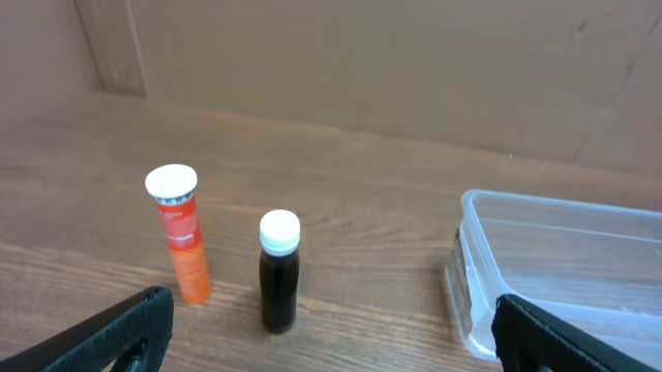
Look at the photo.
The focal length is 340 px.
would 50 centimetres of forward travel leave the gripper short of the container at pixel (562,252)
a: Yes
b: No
b
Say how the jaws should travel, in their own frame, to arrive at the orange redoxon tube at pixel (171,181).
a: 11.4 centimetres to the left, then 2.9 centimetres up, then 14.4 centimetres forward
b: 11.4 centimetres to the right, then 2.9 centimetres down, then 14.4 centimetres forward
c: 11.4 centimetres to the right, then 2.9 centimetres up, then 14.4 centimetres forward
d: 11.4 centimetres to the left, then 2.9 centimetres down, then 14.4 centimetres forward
d
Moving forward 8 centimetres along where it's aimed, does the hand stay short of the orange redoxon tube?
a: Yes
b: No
a
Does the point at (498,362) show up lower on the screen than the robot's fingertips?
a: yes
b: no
a
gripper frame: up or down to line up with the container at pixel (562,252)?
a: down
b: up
a
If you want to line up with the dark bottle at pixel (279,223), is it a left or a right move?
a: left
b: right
a
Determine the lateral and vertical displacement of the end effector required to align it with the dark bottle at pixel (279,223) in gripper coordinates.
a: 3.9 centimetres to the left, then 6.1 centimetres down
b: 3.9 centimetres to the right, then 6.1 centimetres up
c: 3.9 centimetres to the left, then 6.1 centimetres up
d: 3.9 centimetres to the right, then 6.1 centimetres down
a
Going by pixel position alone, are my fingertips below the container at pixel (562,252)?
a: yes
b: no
a
